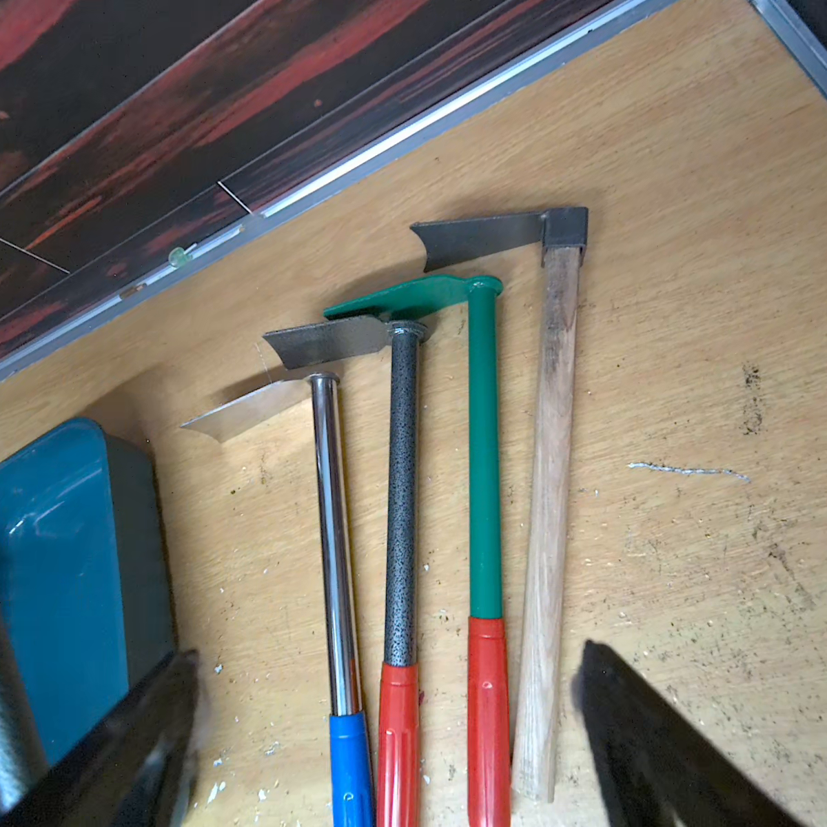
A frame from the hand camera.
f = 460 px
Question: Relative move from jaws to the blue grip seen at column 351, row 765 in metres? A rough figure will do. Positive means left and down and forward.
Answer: [+0.02, +0.25, +0.11]

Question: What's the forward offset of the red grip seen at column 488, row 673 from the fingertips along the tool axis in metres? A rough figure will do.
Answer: 0.13

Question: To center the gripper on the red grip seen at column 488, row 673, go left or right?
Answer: right

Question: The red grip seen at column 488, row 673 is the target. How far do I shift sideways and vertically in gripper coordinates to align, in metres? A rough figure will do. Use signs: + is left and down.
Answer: [-0.07, +0.18]

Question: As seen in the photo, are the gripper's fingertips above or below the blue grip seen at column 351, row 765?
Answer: above

